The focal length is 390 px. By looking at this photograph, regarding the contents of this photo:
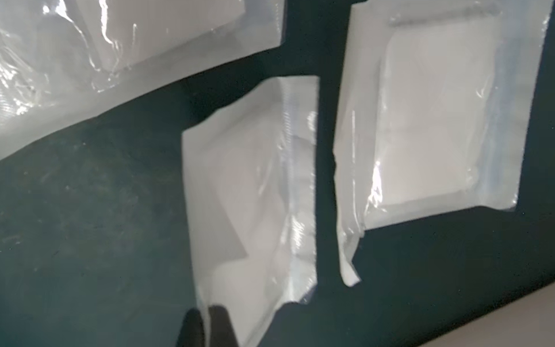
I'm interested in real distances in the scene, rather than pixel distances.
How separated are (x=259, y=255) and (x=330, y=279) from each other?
5.5 cm

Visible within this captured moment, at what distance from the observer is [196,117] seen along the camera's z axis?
0.452 ft

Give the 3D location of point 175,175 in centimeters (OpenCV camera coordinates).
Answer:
(-4.0, 0.1, 14.5)

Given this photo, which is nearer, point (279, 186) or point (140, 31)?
point (140, 31)

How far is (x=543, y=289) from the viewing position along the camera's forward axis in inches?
9.90

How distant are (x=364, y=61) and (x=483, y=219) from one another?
110 millimetres

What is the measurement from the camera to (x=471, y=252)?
0.738ft

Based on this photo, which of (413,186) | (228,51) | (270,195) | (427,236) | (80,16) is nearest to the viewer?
(80,16)

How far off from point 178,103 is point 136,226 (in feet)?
0.16

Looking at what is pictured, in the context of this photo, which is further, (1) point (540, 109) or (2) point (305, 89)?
(1) point (540, 109)

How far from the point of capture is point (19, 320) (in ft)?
0.48

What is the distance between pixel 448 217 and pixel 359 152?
0.07 meters

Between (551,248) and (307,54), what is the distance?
183 millimetres

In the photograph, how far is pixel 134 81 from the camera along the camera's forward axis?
0.405ft

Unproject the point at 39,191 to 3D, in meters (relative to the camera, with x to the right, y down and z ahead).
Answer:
(-0.086, 0.007, 0.128)

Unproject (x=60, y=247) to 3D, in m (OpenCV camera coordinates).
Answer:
(-0.083, 0.027, 0.140)

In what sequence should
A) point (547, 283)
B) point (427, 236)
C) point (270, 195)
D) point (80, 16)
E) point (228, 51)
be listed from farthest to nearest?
point (547, 283), point (427, 236), point (270, 195), point (228, 51), point (80, 16)

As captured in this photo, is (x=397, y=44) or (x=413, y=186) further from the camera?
(x=413, y=186)

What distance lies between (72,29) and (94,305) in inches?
4.17

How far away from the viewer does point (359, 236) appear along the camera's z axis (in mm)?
192

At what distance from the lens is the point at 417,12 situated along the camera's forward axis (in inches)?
6.01

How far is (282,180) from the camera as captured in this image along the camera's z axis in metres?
0.16

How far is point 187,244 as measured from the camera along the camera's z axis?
0.16 metres
